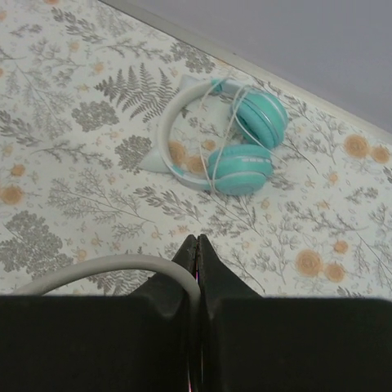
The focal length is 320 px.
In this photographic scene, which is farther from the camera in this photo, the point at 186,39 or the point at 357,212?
the point at 186,39

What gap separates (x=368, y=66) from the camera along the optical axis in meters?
0.44

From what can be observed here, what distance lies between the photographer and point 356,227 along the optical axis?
48.1 centimetres

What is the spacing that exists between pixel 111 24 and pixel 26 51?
0.487 feet

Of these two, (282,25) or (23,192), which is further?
(23,192)

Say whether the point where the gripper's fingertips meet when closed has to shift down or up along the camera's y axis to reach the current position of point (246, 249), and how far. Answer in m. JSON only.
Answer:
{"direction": "down", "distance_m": 0.058}

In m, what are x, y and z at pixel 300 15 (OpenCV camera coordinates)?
(0.138, -0.240, 0.422)

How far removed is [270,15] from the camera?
44.7 cm

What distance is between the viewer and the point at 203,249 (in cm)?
12.2

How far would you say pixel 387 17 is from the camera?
36.6 cm

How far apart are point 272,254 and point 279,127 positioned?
0.599 ft

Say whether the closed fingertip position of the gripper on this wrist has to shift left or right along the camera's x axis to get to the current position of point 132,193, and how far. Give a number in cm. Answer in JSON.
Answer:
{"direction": "left", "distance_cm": 9.6}

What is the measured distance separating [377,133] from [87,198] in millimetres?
470

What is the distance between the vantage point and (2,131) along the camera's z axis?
0.51m

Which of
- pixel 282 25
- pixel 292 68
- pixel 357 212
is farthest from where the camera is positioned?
pixel 292 68

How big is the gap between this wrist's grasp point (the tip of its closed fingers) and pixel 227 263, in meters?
0.33

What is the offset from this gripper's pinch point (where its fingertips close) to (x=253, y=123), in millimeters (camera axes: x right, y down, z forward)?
(78, -119, 287)

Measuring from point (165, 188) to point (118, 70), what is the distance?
21.6 cm

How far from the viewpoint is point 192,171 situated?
1.628 feet

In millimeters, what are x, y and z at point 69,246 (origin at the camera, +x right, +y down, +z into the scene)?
(-185, 74, 471)

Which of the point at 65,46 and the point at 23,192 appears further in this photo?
the point at 65,46

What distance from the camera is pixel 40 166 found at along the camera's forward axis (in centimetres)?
49.5

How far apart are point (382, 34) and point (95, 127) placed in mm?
415

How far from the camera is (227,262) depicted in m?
0.47

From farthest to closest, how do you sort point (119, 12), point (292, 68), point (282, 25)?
1. point (119, 12)
2. point (292, 68)
3. point (282, 25)

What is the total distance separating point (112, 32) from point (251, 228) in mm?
401

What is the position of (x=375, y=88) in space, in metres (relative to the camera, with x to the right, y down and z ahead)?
(0.264, -0.158, 0.467)
